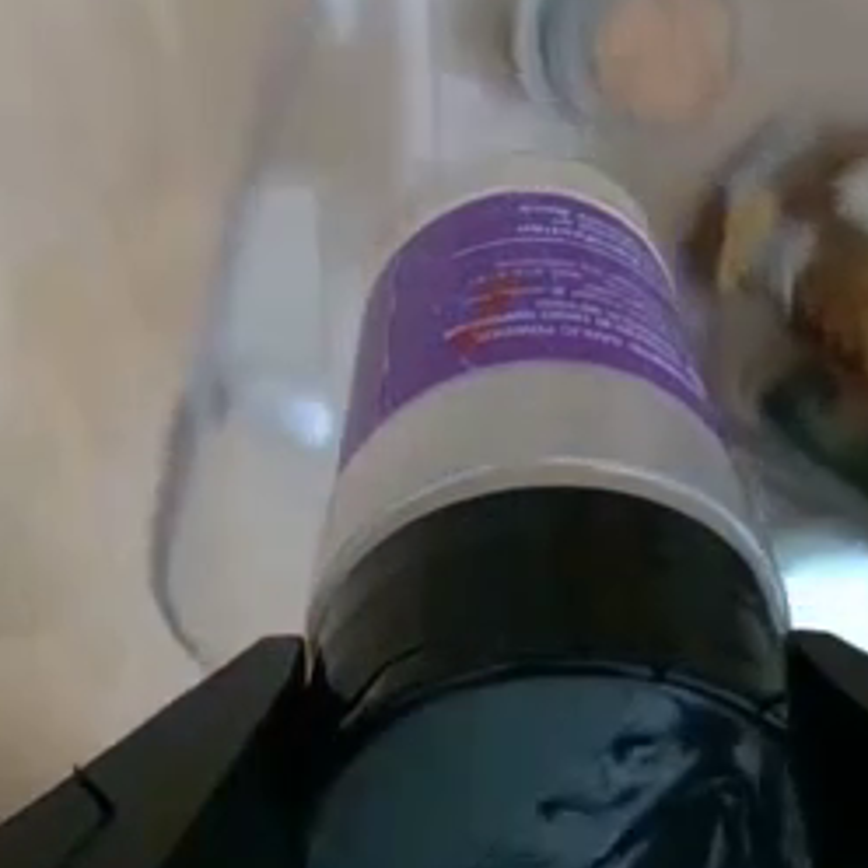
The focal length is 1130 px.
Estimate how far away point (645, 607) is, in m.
0.084
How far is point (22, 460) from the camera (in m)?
0.286
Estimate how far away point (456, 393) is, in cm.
10.8
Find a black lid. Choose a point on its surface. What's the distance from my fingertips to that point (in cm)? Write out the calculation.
Where the fingertips would meet: pixel (538, 676), depth ≈ 10.9 cm
Black lid: pixel (558, 834), depth ≈ 8.5 cm
Forward = object depth - fingertip depth = 8.5 - 10.9 = -2.4 cm
Right of the fingertips ≈ -0.1 cm
Down from the fingertips ≈ 0.8 cm
Total distance = sqrt(forward^2 + right^2 + down^2) = sqrt((-2.4)^2 + (-0.1)^2 + 0.8^2) = 2.5 cm
